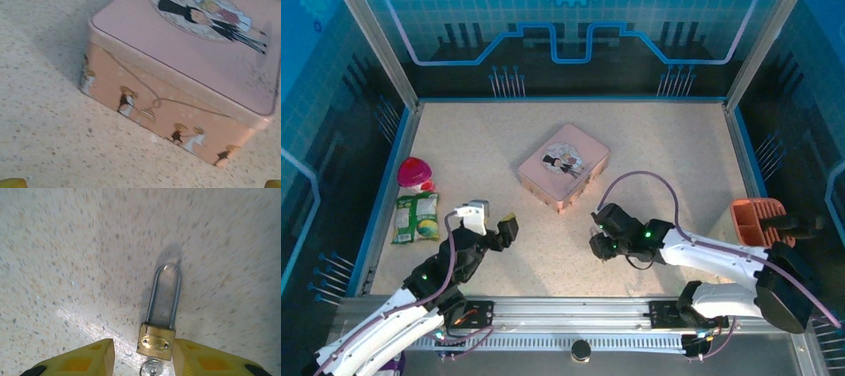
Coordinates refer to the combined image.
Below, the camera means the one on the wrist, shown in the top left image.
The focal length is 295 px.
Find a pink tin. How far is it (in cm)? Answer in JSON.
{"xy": [193, 49], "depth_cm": 26.7}
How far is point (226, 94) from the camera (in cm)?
23.9
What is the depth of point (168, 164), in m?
0.28
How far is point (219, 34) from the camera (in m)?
0.30
